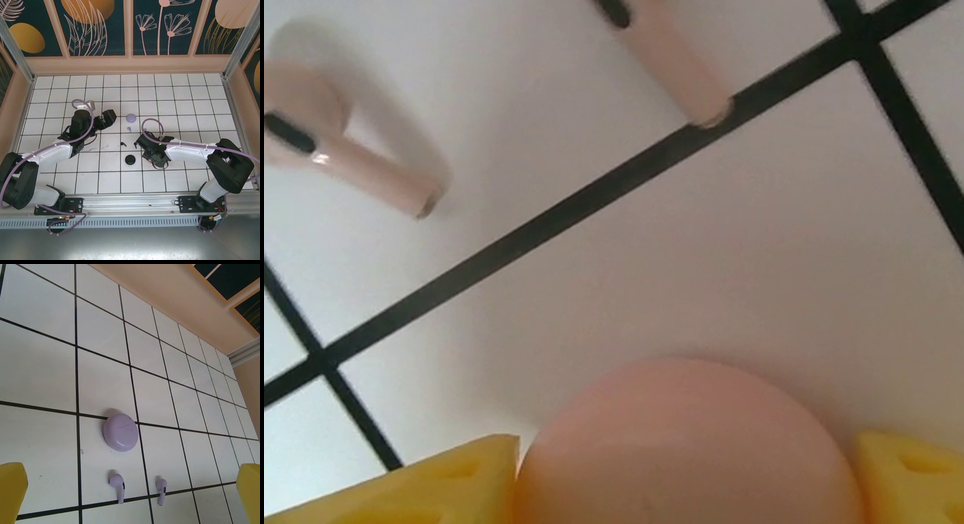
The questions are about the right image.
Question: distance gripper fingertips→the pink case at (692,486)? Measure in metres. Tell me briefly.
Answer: Roughly 0.016 meters.

